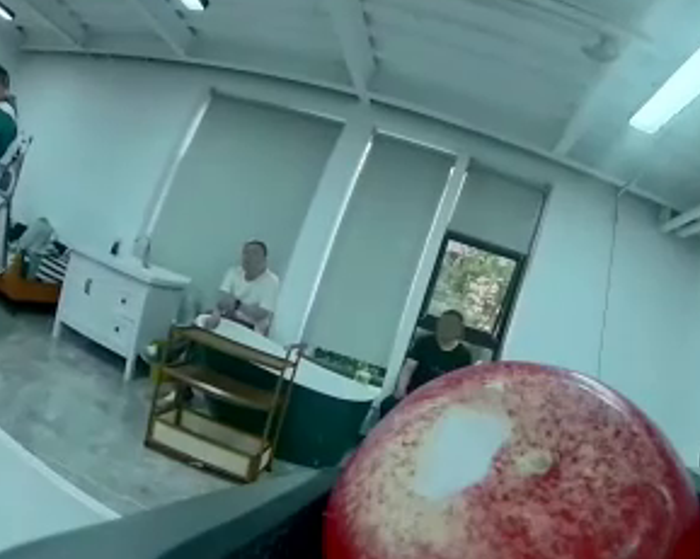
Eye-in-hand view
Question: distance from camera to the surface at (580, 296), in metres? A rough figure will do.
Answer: 2.53 m

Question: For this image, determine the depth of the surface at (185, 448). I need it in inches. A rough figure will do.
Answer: 78 in

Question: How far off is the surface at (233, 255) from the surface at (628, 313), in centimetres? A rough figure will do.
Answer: 340 cm

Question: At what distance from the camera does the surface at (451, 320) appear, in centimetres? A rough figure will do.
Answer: 264 cm

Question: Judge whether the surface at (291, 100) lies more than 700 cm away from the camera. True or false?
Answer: false

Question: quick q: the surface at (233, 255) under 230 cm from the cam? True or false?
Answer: false

